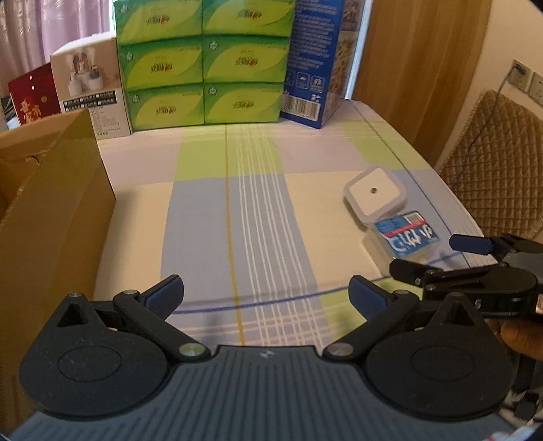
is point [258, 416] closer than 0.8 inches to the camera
no
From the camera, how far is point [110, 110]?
roughly 13.2 inches
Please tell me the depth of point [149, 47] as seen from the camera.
roughly 11.1 inches
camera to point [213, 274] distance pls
roughly 8.9 inches
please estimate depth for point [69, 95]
roughly 11.4 inches
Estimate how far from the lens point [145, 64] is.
roughly 11.9 inches
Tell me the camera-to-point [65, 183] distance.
roughly 6.2 inches
